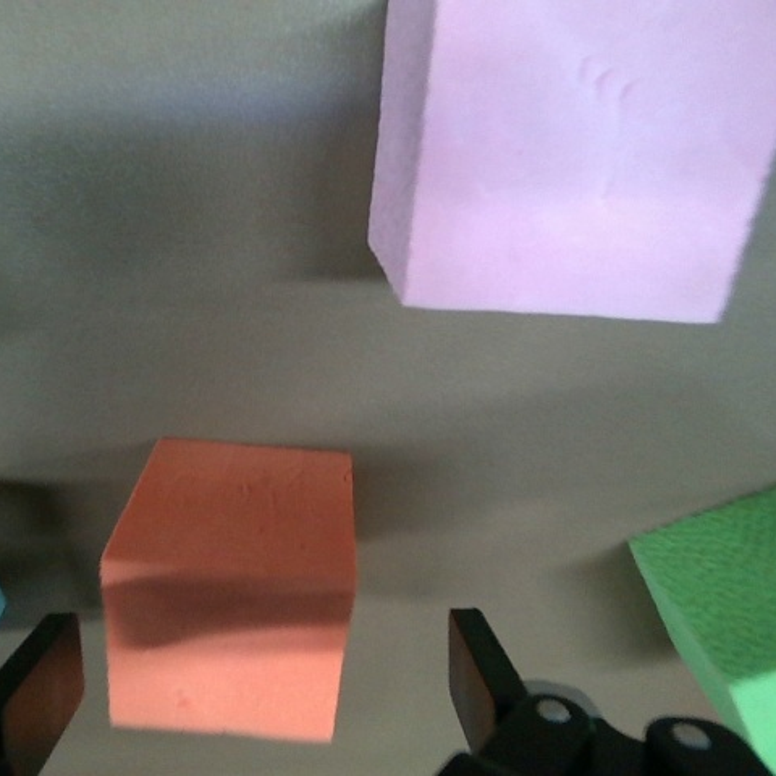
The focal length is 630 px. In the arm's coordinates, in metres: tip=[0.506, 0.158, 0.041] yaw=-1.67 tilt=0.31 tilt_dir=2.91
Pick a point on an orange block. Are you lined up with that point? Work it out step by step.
Orange block: at (231, 584)
Where the gripper would land: (266, 618)
Offset right in the image ≈ -0.006 m
Offset up in the image ≈ 0.021 m
Image right, in the arm's axes = (cos(yaw), sin(yaw)) = (cos(-1.67), sin(-1.67)) = (-0.099, -0.995)
Image up, in the arm's axes = (-sin(yaw), cos(yaw)) = (0.995, -0.099)
Move = offset right × image right + offset up × image up = -0.006 × (-0.099, -0.995) + 0.021 × (0.995, -0.099) = (0.021, 0.004) m
New position = tip + move = (0.506, 0.158) + (0.021, 0.004) = (0.527, 0.162) m
Distance to move = √(0.021² + 0.004²) = 0.021 m
Lined up (within 0.02 m)? 0.021 ≥ 0.02, so no
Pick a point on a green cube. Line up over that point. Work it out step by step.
Green cube: at (741, 632)
Where the gripper would land: (266, 618)
Offset right in the image ≈ 0.131 m
Offset up in the image ≈ -0.011 m
Image right, in the arm's axes = (cos(yaw), sin(yaw)) = (cos(-1.67), sin(-1.67)) = (-0.099, -0.995)
Image up, in the arm's axes = (-sin(yaw), cos(yaw)) = (0.995, -0.099)
Move = offset right × image right + offset up × image up = 0.131 × (-0.099, -0.995) + (-0.011) × (0.995, -0.099) = (-0.024, -0.129) m
New position = tip + move = (0.506, 0.158) + (-0.024, -0.129) = (0.482, 0.029) m
Distance to move = √((-0.024)² + (-0.129)²) = 0.131 m
Already lined up (within 0.02 m)? 0.131 ≥ 0.02, so no
